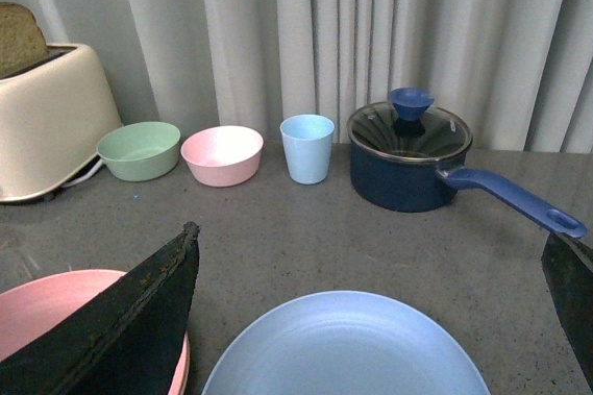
Relative to the gripper, is the pink plate located at column 52, row 306 on the left? Write 1 for yes and 0 for no.
=> 1
how far forward along the gripper's axis is the pink plate located at column 52, row 306 relative to the finger tips
(Unit: centimetres)
=> About 18.6 centimetres along the axis.
tcp to the light blue plate located at column 344, row 348 along the approach axis, how far
(Unit: centimetres)
=> 15.5 centimetres.
In the picture from the camera on the wrist, what's the up/down difference between the light blue plate located at column 344, row 348 and the gripper's direction line? (Unit: centimetres)
=> Should be 26.9 centimetres down.
